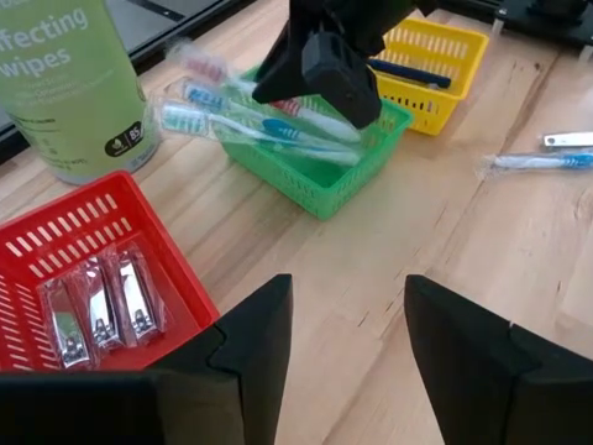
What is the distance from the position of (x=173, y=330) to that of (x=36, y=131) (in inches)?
7.46

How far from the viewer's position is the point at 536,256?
304mm

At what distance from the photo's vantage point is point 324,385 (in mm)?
258

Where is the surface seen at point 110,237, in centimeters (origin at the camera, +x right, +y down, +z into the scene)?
(-14.8, 1.2, 32.5)

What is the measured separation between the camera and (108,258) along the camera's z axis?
0.313 m

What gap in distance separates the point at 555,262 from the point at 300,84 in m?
0.239

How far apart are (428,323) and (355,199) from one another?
0.265m

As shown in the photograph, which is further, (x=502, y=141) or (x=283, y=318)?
(x=502, y=141)

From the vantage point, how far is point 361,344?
0.273m

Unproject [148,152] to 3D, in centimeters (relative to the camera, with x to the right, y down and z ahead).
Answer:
(-13.8, -6.6, 38.2)

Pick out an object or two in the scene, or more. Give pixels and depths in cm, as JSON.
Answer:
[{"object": "nail clipper", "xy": [589, 139], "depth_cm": 36.6}, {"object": "red tray", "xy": [77, 273], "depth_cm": 31.0}]

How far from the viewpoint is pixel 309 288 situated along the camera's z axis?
30.0 cm

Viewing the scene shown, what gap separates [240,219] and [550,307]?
0.812ft

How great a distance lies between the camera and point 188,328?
0.283 meters

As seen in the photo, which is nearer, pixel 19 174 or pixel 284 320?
pixel 284 320

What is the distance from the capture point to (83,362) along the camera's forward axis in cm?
26.4

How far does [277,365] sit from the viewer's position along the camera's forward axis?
0.277 feet

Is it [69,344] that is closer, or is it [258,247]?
[69,344]
